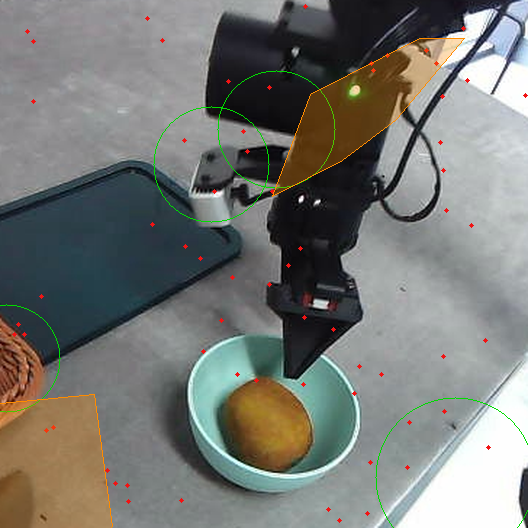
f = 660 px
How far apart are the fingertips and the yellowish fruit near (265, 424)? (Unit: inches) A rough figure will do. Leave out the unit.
13
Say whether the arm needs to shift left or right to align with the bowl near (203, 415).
left
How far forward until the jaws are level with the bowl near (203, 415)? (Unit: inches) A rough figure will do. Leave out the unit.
12
